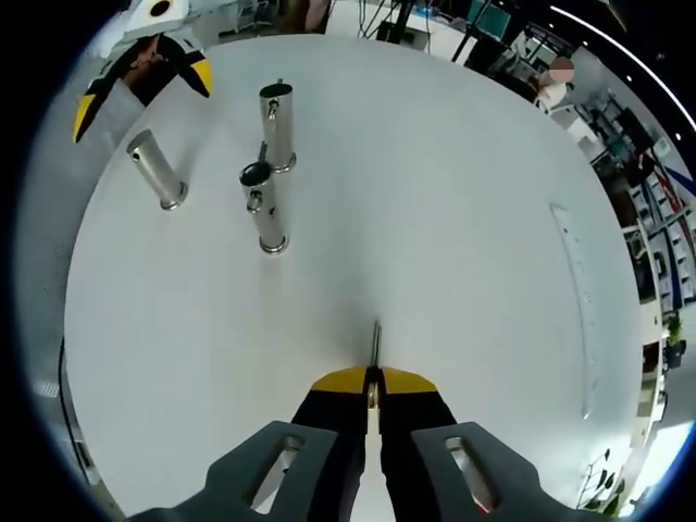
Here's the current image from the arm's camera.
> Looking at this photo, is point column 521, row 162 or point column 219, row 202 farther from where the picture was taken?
point column 521, row 162
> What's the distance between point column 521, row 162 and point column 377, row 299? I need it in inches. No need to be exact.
11 inches
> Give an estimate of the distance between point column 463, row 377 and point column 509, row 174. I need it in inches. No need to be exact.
9 inches
